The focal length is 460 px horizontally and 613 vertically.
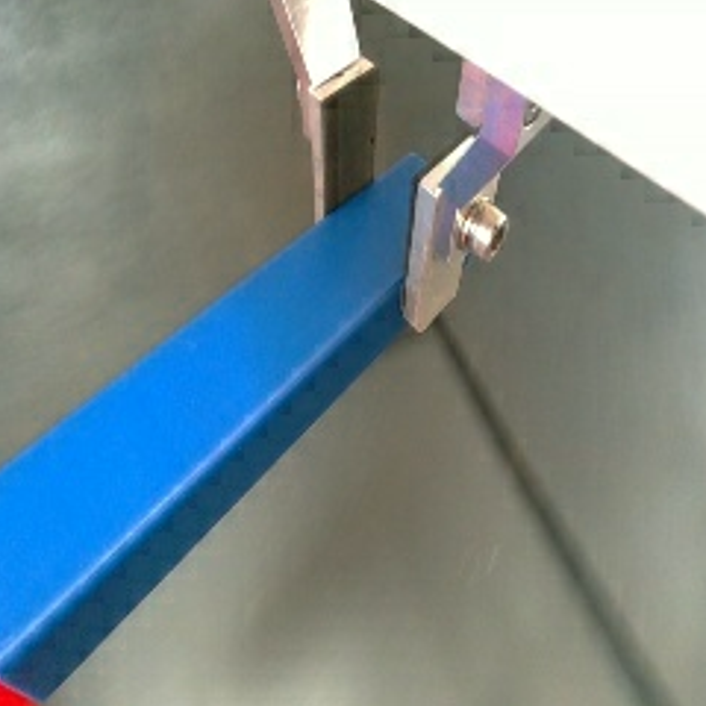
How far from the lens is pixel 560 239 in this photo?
0.29 meters

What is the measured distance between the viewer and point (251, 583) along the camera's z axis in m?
0.26

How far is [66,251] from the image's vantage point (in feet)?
0.84

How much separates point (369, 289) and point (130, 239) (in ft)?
0.61

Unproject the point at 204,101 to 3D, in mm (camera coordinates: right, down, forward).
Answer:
(-88, -112, 270)

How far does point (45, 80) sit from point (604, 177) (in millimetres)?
323

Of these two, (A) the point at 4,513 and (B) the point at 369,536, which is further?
(B) the point at 369,536

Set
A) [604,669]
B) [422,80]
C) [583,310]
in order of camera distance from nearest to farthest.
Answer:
1. [604,669]
2. [583,310]
3. [422,80]

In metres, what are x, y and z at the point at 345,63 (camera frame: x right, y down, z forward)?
(-0.002, -0.067, 0.141)

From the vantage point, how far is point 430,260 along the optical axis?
12.7cm

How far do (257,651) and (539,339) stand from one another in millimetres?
218

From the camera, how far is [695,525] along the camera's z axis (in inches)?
9.16

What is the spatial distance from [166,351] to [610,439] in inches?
9.52

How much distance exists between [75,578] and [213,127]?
22.4cm

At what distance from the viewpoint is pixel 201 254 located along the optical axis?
0.28 m

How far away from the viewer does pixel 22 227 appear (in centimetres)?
24.9

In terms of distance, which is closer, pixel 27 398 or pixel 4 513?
pixel 4 513

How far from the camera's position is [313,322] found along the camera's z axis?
0.449 ft

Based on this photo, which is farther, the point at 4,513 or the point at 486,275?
the point at 486,275

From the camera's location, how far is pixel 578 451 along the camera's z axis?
271 mm

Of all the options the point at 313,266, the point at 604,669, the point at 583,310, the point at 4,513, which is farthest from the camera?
the point at 583,310

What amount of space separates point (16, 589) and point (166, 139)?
218 millimetres

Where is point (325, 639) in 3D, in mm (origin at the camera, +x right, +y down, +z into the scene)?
(-15, 117, 251)
